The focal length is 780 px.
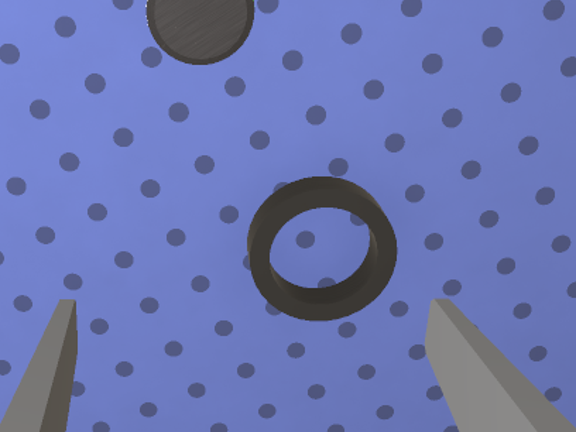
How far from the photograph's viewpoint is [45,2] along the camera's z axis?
484 millimetres

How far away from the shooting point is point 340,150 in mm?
553

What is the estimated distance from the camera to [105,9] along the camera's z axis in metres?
0.491

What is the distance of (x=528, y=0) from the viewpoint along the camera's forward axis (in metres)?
0.528

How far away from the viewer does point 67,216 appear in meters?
0.546

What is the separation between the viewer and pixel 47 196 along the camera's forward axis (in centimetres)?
53.8
